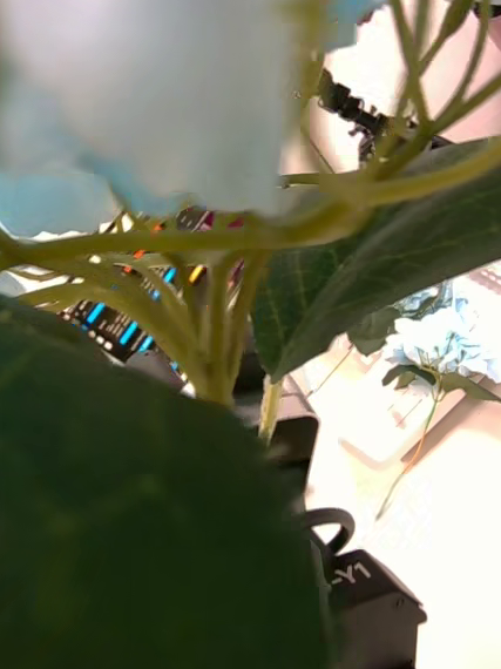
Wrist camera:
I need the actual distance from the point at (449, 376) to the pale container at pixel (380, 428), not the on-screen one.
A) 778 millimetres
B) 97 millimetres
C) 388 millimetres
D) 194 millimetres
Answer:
D
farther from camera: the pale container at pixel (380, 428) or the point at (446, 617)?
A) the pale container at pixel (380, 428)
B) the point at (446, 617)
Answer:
A
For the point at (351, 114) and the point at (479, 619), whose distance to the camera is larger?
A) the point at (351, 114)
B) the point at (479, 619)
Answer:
A
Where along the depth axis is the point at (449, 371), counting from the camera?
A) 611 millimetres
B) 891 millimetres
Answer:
A
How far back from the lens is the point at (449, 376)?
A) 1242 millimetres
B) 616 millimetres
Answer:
B
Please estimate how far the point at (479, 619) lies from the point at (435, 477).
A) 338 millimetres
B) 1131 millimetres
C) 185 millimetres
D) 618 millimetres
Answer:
C
